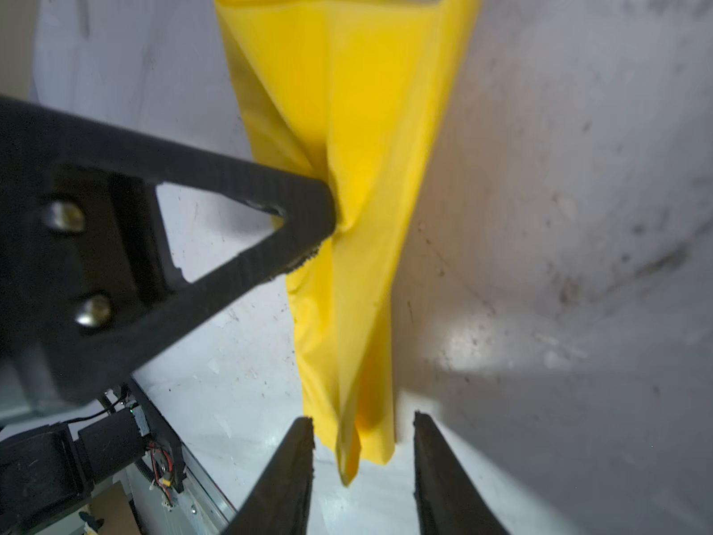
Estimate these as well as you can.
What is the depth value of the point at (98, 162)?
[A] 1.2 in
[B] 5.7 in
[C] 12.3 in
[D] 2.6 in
D

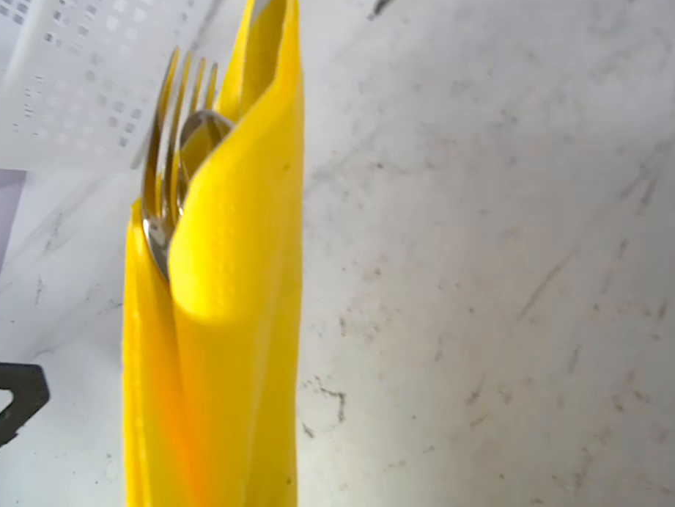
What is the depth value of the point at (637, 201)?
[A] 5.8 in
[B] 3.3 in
A

